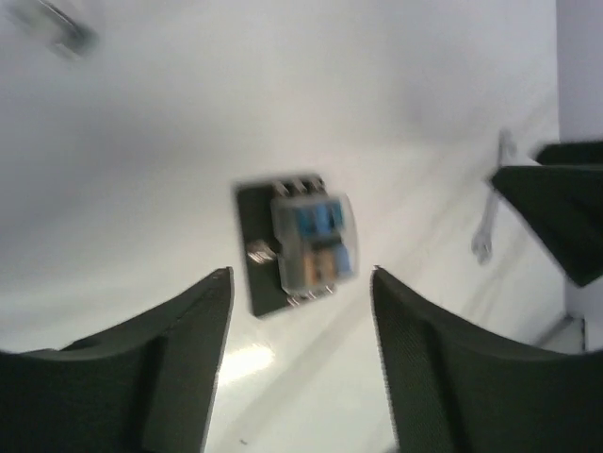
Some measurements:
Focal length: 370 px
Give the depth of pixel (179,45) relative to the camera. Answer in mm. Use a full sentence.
Pixel (179,45) is at a depth of 205 mm.

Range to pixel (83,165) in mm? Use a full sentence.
The distance between the lens and pixel (83,165) is 178 mm.

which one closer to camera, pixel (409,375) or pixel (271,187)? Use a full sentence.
Of pixel (409,375) and pixel (271,187), the one in front from the camera's view is pixel (409,375).

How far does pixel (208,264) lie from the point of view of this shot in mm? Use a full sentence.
In this image, the depth of pixel (208,264) is roughly 217 mm.

